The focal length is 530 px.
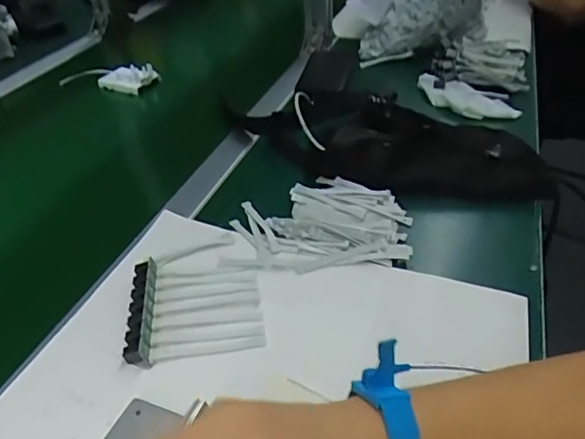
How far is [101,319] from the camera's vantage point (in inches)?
17.72

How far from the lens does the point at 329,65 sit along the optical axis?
96.5cm

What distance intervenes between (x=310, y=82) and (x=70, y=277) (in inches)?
34.23

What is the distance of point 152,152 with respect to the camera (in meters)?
1.282

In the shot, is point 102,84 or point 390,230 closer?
point 390,230

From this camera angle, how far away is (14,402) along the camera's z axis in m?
0.386

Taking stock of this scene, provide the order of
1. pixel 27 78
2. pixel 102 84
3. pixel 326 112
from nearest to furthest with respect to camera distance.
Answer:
pixel 326 112
pixel 102 84
pixel 27 78

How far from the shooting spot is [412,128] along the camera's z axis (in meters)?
0.657

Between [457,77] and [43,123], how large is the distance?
950mm

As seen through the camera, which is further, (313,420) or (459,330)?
(459,330)

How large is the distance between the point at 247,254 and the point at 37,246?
3.494ft

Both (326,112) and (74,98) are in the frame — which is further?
(74,98)

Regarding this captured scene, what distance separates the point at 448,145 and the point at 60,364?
0.470 metres

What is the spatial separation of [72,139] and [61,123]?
1.70 inches

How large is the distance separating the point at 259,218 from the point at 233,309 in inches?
5.01

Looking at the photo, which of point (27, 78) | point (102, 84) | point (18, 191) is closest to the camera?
point (102, 84)

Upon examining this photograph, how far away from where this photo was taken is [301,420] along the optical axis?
271 mm

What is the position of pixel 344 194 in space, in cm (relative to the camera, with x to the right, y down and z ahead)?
(5.7, -2.7, 57.8)

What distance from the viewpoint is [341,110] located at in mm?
786

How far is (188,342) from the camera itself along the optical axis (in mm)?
434

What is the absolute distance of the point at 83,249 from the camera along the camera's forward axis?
4.653 feet

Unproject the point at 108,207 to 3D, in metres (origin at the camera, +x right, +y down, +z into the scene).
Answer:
(-0.477, -0.031, 1.379)

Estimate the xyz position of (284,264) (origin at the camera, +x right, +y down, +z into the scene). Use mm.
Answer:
(-8, 43, 510)
